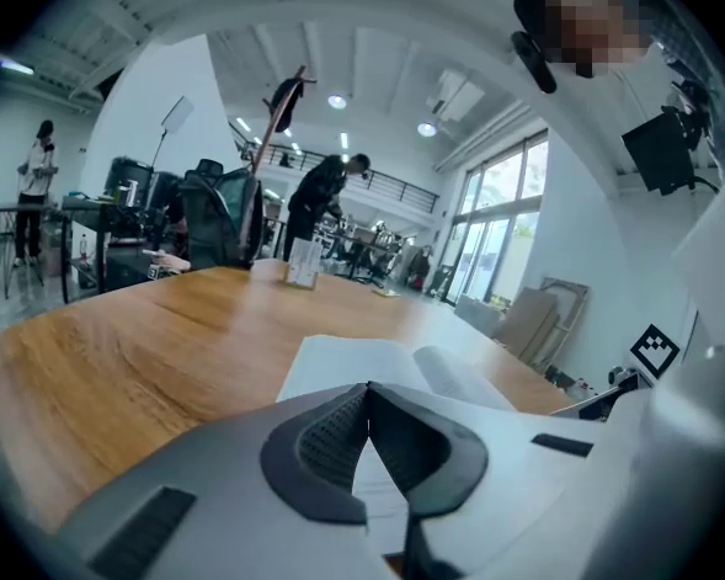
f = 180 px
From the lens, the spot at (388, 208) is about 5.72 m away.
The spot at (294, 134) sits 4.60 m from the camera.
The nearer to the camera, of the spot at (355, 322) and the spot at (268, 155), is the spot at (355, 322).
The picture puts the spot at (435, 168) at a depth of 5.16 m.
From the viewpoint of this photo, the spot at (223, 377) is 0.15 m away.
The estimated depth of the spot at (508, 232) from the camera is 3.01 m.
